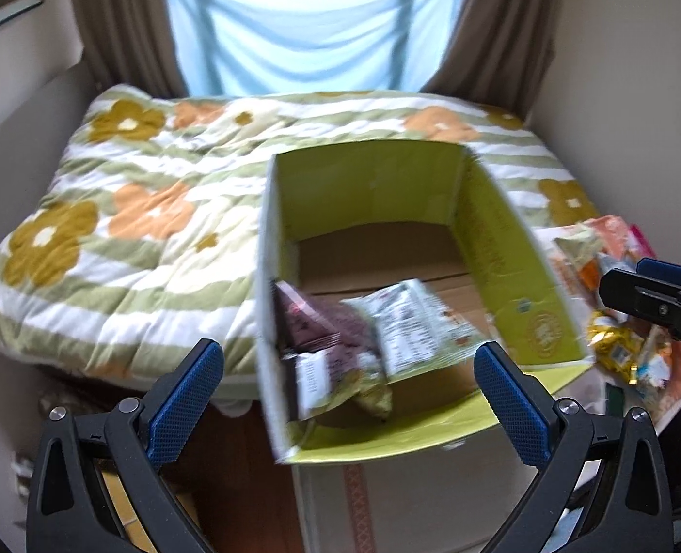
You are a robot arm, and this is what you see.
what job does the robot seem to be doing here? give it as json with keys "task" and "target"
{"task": "moving snack bags into or out of a box", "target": "snack bags"}
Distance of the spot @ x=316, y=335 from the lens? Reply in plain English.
22.4cm, roughly.
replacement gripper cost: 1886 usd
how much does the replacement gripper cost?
1886 usd
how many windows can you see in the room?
there is one window in view.
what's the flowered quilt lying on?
the flowered quilt is lying on the bed.
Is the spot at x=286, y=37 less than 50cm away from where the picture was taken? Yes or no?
no
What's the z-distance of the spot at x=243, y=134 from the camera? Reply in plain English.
Roughly 88.7cm from the viewpoint.
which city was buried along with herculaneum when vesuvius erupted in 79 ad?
pompeii
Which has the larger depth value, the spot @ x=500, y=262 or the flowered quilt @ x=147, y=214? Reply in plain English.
I think the flowered quilt.
